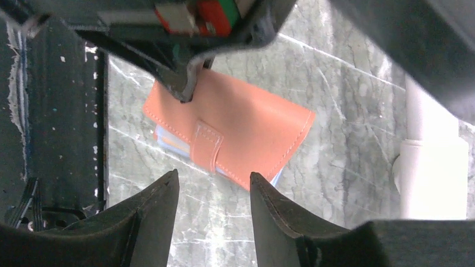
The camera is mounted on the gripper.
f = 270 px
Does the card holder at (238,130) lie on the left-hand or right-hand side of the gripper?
right

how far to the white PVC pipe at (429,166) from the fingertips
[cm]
about 12.9 cm

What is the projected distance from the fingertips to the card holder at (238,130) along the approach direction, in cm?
about 3.6 cm

